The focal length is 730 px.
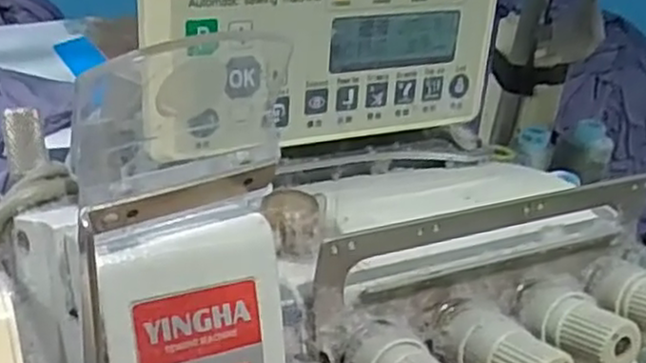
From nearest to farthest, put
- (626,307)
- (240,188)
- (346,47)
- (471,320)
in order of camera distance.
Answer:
(240,188) → (471,320) → (626,307) → (346,47)

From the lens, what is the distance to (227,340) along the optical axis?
0.591 ft

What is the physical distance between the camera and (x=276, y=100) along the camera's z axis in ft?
0.923

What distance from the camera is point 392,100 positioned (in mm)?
310

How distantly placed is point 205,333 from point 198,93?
11.0 cm

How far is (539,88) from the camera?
0.624 m

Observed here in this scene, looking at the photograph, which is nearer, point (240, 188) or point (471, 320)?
point (240, 188)

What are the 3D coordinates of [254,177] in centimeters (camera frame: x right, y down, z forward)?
(-1.7, -0.1, 17.8)

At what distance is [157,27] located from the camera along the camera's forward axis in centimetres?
25.1

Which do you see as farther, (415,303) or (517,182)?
(517,182)

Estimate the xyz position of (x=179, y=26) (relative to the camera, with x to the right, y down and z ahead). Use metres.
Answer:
(-0.050, -0.054, 0.254)

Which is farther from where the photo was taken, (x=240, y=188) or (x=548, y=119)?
(x=548, y=119)

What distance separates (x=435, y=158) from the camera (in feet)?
1.061

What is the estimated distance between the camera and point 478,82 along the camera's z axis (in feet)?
1.079

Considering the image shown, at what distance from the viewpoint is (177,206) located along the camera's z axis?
170 mm

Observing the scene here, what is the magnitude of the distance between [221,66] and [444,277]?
0.106 m

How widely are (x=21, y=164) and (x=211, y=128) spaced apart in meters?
0.078

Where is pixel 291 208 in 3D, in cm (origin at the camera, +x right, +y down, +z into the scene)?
(-1.1, 0.9, 24.3)

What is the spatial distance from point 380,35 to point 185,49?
0.280ft

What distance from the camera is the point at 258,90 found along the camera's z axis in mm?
274

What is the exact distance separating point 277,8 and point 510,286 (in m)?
0.128

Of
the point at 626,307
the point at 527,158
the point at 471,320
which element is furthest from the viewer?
the point at 527,158

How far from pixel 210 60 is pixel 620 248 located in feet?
0.529
